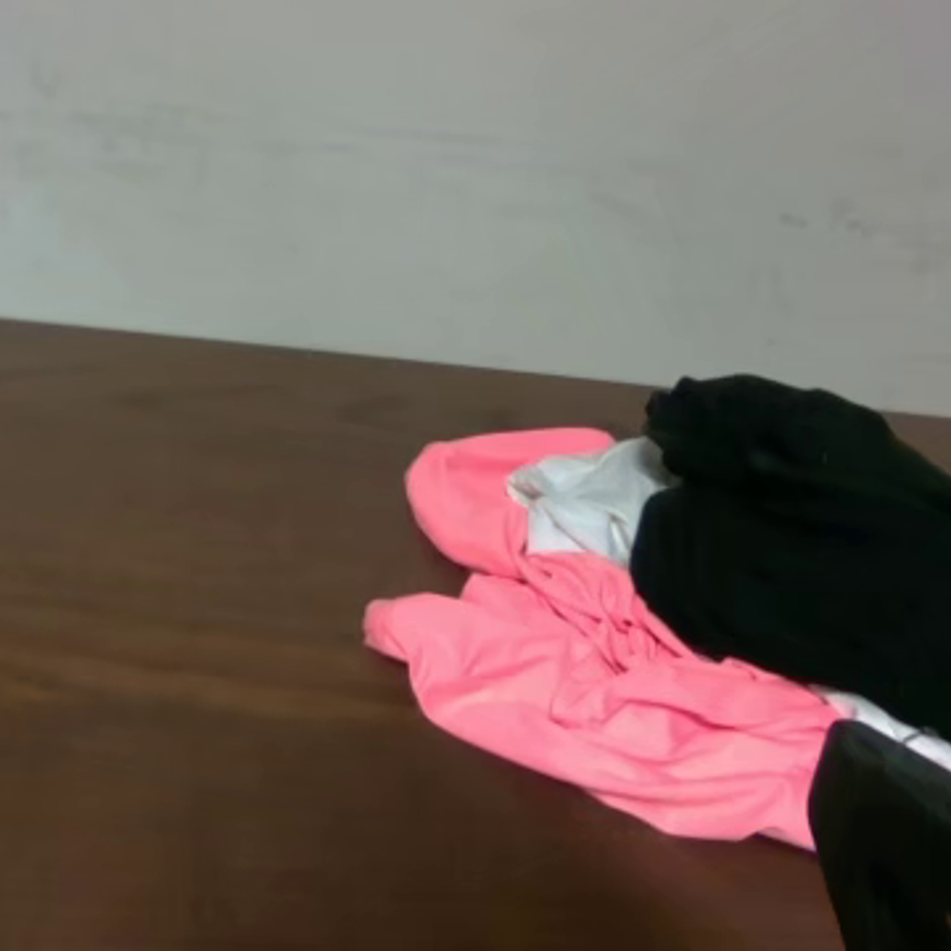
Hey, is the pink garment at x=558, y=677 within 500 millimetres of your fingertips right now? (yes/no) yes
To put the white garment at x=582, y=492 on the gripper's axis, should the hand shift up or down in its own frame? In gripper coordinates, pointing straight at the white garment at x=582, y=492 requires the gripper to move down.
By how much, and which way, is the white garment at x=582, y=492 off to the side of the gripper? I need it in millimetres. Roughly 92 millimetres right for the white garment at x=582, y=492.
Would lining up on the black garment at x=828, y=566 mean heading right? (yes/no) yes
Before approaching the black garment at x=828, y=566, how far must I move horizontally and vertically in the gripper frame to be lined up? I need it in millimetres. Aligning the claw with the black garment at x=828, y=566 in gripper coordinates takes 163 millimetres right and 94 millimetres down.
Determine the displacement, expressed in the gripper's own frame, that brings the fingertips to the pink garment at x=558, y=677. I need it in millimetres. In the end effector's own frame, reaching the pink garment at x=558, y=677 takes a move of 63 millimetres right, 135 millimetres down and 191 millimetres forward.
